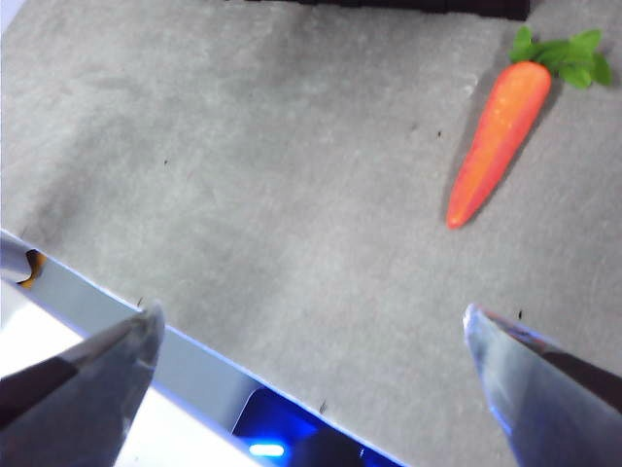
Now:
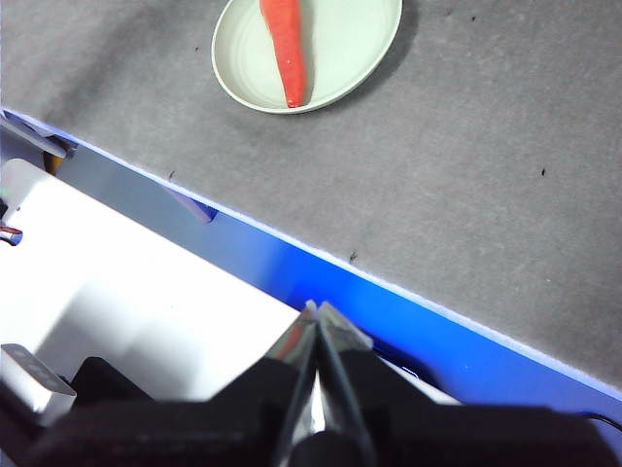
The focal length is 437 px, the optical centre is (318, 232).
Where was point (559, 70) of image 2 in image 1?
[533, 196]
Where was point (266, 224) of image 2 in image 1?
[234, 363]
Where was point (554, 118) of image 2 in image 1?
[530, 252]
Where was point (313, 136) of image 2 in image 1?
[280, 263]
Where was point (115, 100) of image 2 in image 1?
[86, 217]
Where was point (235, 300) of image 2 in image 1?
[201, 453]
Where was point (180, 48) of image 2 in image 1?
[149, 161]
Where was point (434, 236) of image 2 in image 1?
[408, 388]
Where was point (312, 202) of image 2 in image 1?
[280, 340]
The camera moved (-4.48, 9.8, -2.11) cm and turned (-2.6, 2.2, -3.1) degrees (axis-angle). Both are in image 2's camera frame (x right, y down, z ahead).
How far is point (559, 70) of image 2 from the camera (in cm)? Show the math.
Same point in image 1: (533, 196)
Lens distortion: small
With the camera's turn undone = (533, 196) rotated by (2.6, -2.2, 3.1) degrees = (516, 188)
Shift in y = 188 − 70 = 118 px
Pixels from centre = 188 − 232 = -44 px
Depth = (focal length × move down − pixels from centre × move ahead) ÷ shift = (437 × 9.8 − (-44) × (-2.11)) ÷ 118 = (4282.6 − 92.84) ÷ 118 = 4189.76 ÷ 118 = 35.5 cm
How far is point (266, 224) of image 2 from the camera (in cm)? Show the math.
Same point in image 1: (234, 363)
Lens distortion: small
With the camera's turn undone = (234, 363) rotated by (2.6, -2.2, 3.1) degrees = (211, 338)
Shift in y = 338 − 224 = 114 px
Pixels from centre = 338 − 232 = 106 px
Depth = (focal length × move down − pixels from centre × move ahead) ÷ shift = (437 × 9.8 − 106 × (-2.11)) ÷ 114 = (4282.6 − (-223.66)) ÷ 114 = 4506.26 ÷ 114 = 39.5 cm
